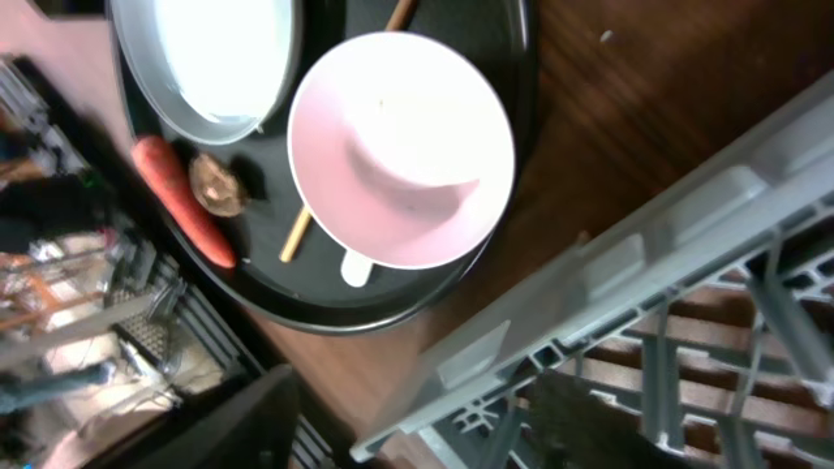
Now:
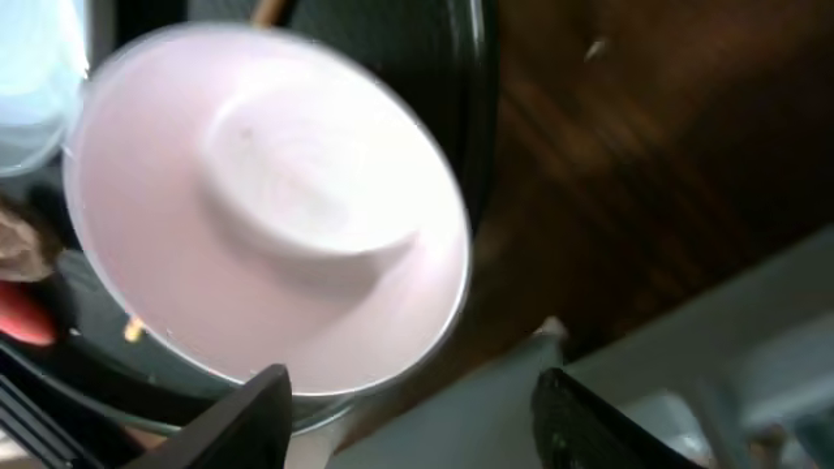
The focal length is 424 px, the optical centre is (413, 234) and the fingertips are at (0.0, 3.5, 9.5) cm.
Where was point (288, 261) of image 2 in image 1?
[397, 191]
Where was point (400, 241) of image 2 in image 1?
[472, 178]
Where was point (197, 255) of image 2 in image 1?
[343, 182]
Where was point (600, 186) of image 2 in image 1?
[612, 129]
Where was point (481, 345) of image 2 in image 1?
[532, 256]
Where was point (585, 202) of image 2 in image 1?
[602, 141]
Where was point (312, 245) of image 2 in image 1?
[410, 181]
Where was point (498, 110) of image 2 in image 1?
[538, 84]
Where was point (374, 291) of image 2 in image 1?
[457, 211]
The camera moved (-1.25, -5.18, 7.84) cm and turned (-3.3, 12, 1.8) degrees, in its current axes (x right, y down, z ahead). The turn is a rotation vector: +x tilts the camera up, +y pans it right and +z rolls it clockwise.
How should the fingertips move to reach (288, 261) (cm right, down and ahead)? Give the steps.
In image 1: (397, 191)
Lens distortion: small
With the camera's turn undone = (397, 191) rotated by (3.3, -12, -1.8) degrees = (304, 166)
Shift in y = 166 − 261 = -95 px
Pixels from centre = 166 − 234 = -68 px
Depth = (focal length × move down − pixels from centre × move ahead) / shift = (424 × (-5.18) − (-68) × 7.84) / (-95) = (-2196.32 − (-533.12)) / (-95) = -1663.2 / (-95) = 17.5 cm
Right of the camera = (x − centre x) × depth / focal length = (288 − 413) × 17.5 / 424 = -5.2 cm
Down from the camera = (y − centre y) × depth / focal length = (261 − 234) × 17.5 / 424 = 1.1 cm
From the fingertips = (right, down, depth) − fingertips = (-5.2, 1.1, 17.5) − (0.0, 3.5, 9.5) = (-5.2, -2.4, 8.0) cm
Between the fingers? no
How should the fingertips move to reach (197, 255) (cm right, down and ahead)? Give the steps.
In image 1: (343, 182)
Lens distortion: small
With the camera's turn undone = (343, 182) rotated by (3.3, -12, -1.8) degrees = (244, 157)
Shift in y = 157 − 255 = -98 px
Pixels from centre = 157 − 234 = -77 px
Depth = (focal length × move down − pixels from centre × move ahead) / shift = (424 × (-5.18) − (-77) × 7.84) / (-98) = (-2196.32 − (-603.68)) / (-98) = -1592.64 / (-98) = 16.3 cm
Right of the camera = (x − centre x) × depth / focal length = (197 − 413) × 16.3 / 424 = -8.3 cm
Down from the camera = (y − centre y) × depth / focal length = (255 − 234) × 16.3 / 424 = 0.8 cm
From the fingertips = (right, down, depth) − fingertips = (-8.3, 0.8, 16.3) − (0.0, 3.5, 9.5) = (-8.3, -2.7, 6.8) cm
Between the fingers? no
